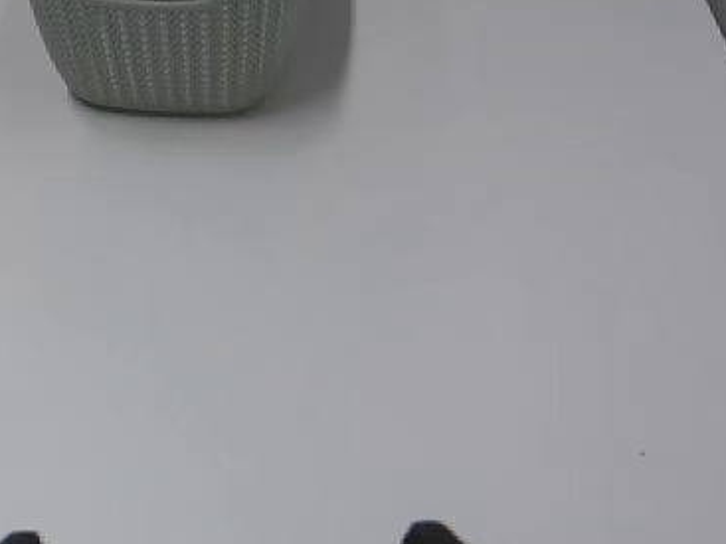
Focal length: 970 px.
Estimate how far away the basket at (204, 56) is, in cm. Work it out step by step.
Physical size ≈ 12.8 cm
Edge pixels: (44, 38), (291, 38)
Size in the image = 291 - 44 = 247 px
Distance = focal length · physical size / size in the image = 970 · 12.8 / 247 = 50.3 cm
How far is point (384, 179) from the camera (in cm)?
49.6
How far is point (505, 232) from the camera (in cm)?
46.9
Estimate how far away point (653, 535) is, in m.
0.365
